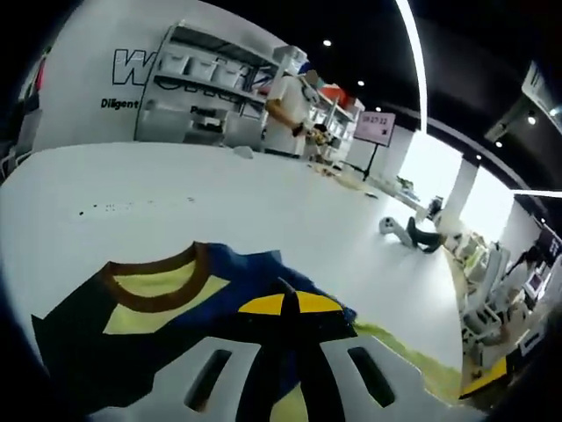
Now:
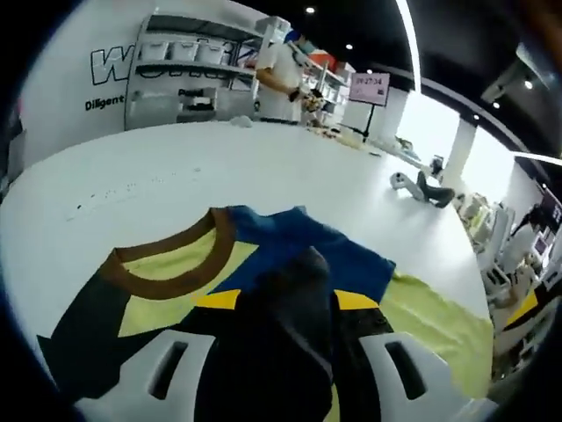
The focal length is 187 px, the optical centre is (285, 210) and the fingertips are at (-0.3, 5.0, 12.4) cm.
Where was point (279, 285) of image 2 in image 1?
[236, 323]
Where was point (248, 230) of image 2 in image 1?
[223, 267]
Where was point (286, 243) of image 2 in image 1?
[255, 282]
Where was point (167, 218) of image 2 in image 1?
[156, 243]
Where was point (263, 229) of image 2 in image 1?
[237, 268]
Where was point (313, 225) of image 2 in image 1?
[282, 270]
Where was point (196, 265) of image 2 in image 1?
[174, 289]
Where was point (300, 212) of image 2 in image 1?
[272, 257]
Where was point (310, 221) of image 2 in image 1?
[280, 266]
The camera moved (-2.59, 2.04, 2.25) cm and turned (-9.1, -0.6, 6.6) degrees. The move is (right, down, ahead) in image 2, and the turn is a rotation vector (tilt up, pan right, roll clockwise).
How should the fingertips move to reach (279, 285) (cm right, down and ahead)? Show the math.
Match in image 1: (236, 323)
Lens distortion: too large to triangulate
Estimated depth ~ 11.9 cm
Right of the camera ~ -0.4 cm
Down from the camera ~ 5.1 cm
Offset = (right, down, depth) - fingertips = (-0.4, 5.1, 11.9) - (-0.3, 5.0, 12.4) = (-0.1, 0.1, -0.5) cm
Between the fingers? yes
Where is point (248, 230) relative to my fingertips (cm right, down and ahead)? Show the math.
Match in image 1: (223, 267)
Lens distortion: too large to triangulate
Estimated depth ~ 19.4 cm
Right of the camera = (x - centre x) * depth / focal length = (248 - 285) * 19.4 / 187 = -3.8 cm
Down from the camera = (y - centre y) * depth / focal length = (230 - 210) * 19.4 / 187 = 2.1 cm
Offset = (right, down, depth) - fingertips = (-3.8, 2.1, 19.4) - (-0.3, 5.0, 12.4) = (-3.5, -2.9, 7.0) cm
Between the fingers? no
